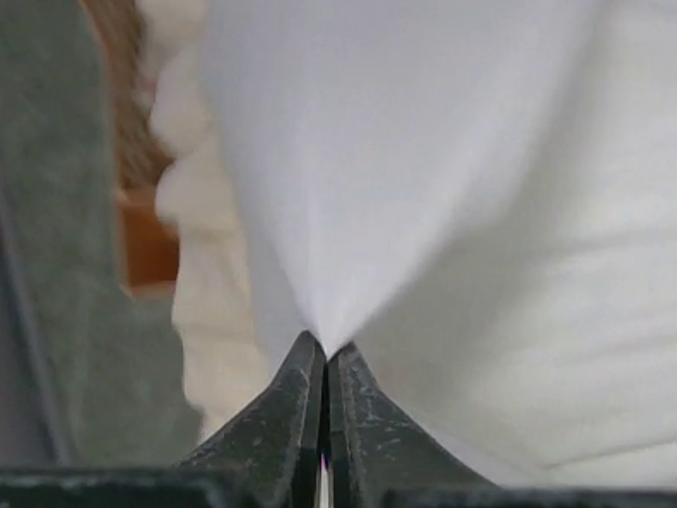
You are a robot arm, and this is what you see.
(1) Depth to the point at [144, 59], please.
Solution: about 49.4 centimetres
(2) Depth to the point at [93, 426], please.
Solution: about 51.9 centimetres
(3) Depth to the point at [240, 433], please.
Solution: about 8.8 centimetres
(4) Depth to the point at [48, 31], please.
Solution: about 57.8 centimetres
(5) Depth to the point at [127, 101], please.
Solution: about 48.7 centimetres
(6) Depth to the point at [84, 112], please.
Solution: about 56.2 centimetres
